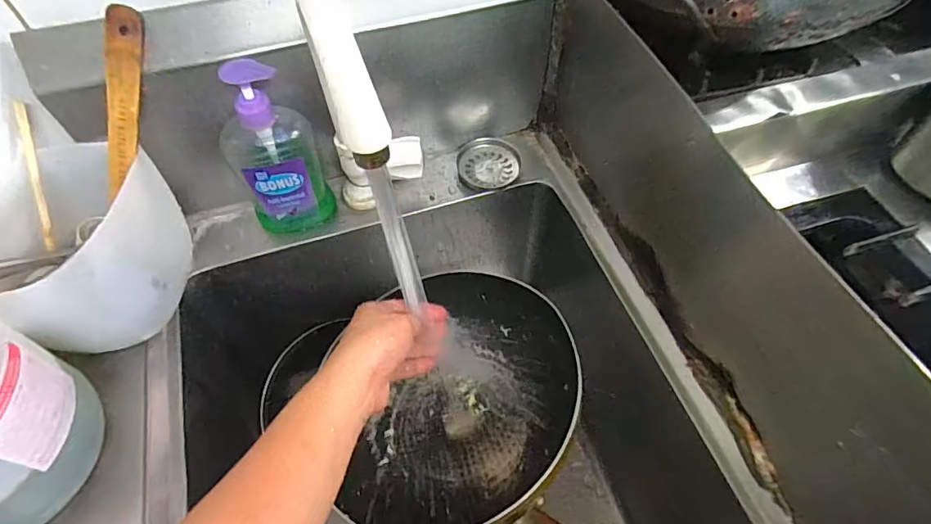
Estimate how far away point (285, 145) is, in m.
0.477
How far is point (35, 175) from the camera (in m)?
0.454
